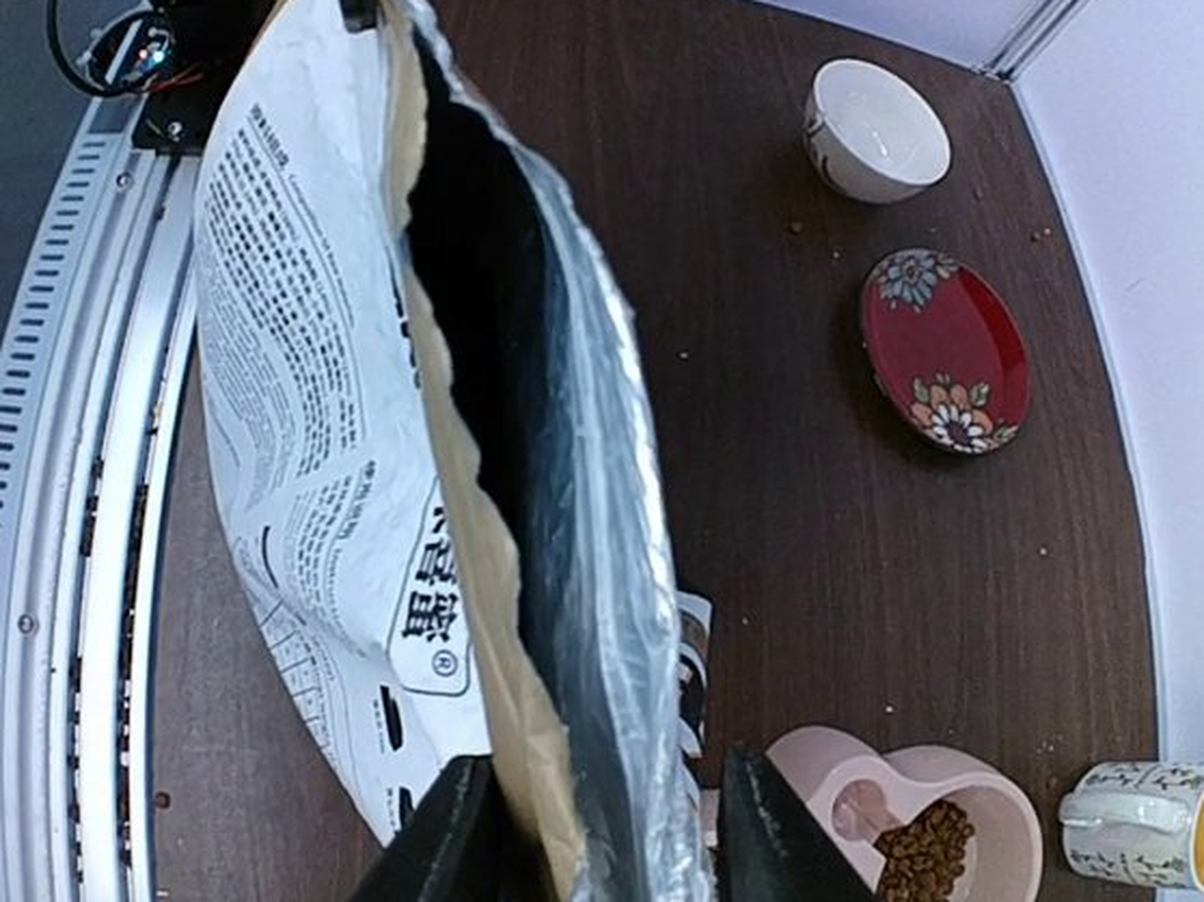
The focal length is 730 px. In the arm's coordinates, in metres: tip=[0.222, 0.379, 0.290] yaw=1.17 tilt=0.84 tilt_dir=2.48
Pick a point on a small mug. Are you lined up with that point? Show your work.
Small mug: at (1144, 823)
Going straight down, the gripper lands at: (609, 788)
Offset right in the picture ≈ 0.383 m
Offset up in the picture ≈ -0.111 m
Picture right, in the arm's axes = (cos(yaw), sin(yaw)) = (cos(1.17), sin(1.17)) = (0.390, 0.921)
Picture up, in the arm's axes = (-sin(yaw), cos(yaw)) = (-0.921, 0.390)
Move = offset right · picture right + offset up · picture up = 0.383 · (0.390, 0.921) + (-0.111) · (-0.921, 0.390) = (0.252, 0.309) m
New position = tip + move = (0.222, 0.379) + (0.252, 0.309) = (0.474, 0.688) m
Distance to move = √(0.252² + 0.309²) = 0.399 m
Lined up (within 0.02 m)? 0.399 ≥ 0.02, so no
